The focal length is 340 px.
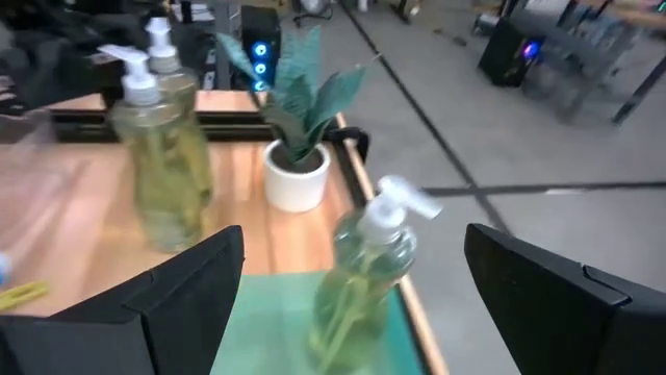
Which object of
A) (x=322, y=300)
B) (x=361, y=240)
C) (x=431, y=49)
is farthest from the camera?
(x=431, y=49)

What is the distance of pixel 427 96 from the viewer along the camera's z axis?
110.49 inches

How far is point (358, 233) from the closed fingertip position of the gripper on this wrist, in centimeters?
13.7

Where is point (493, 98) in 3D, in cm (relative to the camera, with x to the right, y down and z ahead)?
(140.7, -77.1, 293.0)

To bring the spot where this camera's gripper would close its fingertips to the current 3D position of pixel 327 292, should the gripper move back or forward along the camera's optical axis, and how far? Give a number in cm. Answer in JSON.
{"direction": "forward", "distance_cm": 19.1}

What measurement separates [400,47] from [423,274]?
279.7 centimetres

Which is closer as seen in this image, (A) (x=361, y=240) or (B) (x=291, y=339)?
(A) (x=361, y=240)

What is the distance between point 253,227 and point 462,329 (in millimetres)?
1185

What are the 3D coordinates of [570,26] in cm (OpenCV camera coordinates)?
(199.9, -134.3, 280.2)

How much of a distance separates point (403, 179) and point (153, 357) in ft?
6.486

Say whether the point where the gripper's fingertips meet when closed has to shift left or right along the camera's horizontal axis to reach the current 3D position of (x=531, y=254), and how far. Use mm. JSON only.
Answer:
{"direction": "right", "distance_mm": 38}

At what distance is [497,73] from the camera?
10.379 feet

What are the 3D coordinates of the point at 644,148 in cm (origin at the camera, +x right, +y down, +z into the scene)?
(242.5, -29.9, 259.7)

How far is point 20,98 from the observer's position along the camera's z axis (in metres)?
0.326

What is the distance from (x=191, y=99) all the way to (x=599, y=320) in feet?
1.342

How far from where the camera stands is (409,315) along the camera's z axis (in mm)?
416

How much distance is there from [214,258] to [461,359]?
1.436 meters

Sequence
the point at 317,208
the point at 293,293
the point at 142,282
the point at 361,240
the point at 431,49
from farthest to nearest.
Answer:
the point at 431,49 → the point at 317,208 → the point at 293,293 → the point at 361,240 → the point at 142,282

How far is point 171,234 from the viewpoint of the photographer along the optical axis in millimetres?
407

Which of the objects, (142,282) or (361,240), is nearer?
(142,282)

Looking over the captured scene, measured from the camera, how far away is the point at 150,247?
44.0 cm

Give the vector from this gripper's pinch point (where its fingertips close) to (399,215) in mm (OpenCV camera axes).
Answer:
(33, 0, 112)

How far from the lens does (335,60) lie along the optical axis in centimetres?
304.8

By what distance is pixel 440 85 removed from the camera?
9.845 feet

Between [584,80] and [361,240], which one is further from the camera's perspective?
[584,80]

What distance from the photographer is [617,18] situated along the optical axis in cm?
242.3

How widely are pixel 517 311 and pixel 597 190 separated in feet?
8.579
